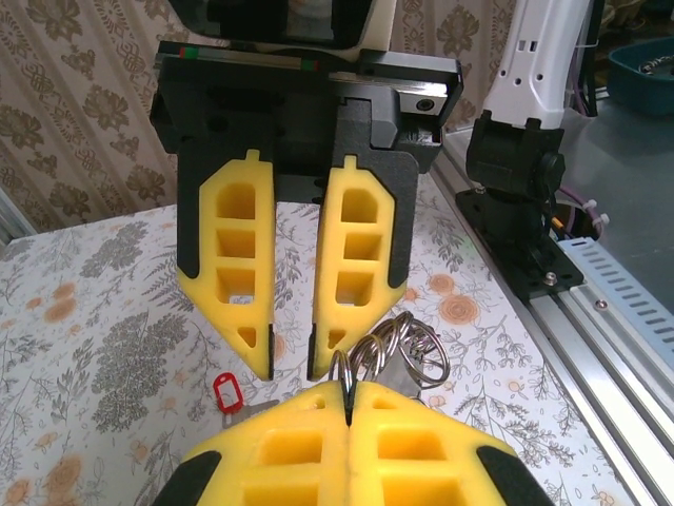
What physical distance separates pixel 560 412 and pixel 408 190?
0.977 ft

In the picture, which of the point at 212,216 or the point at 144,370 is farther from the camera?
the point at 144,370

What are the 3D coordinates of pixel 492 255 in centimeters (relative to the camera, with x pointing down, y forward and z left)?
(0.2, 47.2, -17.5)

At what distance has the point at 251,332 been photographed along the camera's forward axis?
0.119 meters

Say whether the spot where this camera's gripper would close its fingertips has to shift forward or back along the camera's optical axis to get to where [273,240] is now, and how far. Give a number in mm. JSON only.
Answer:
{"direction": "forward", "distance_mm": 29}

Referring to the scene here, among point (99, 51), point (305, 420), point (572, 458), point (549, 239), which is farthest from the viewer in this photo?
point (99, 51)

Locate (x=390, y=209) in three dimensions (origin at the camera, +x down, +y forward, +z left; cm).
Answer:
(-1.3, 12.0, -1.5)

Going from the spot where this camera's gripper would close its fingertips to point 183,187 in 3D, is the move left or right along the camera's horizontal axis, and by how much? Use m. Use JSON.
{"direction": "left", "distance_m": 0.046}

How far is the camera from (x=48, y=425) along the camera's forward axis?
15.63 inches

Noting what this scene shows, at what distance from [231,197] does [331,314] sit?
0.045 metres

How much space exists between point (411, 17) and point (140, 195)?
0.546 metres

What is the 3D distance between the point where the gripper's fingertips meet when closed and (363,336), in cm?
2.9

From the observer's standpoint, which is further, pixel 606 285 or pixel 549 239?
pixel 549 239

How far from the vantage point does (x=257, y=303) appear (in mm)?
115

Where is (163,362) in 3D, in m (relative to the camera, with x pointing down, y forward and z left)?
(0.115, 0.435, 0.189)

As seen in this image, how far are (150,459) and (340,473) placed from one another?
0.371 metres

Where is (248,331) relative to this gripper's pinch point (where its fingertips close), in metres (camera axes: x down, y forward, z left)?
(-0.012, 0.024, 0.028)

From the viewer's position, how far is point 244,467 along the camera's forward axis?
60 millimetres

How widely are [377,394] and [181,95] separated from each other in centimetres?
9.9

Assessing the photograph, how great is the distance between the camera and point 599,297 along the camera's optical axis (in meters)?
0.405

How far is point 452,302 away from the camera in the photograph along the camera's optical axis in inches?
17.04

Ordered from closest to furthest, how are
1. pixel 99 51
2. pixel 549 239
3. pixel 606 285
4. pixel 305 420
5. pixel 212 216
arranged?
pixel 305 420
pixel 212 216
pixel 606 285
pixel 549 239
pixel 99 51

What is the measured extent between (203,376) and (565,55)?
45.1 centimetres

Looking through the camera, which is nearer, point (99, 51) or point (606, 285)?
point (606, 285)

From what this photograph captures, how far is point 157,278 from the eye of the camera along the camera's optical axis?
0.545 m

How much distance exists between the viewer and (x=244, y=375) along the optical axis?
1.330 feet

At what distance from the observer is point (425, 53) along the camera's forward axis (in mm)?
646
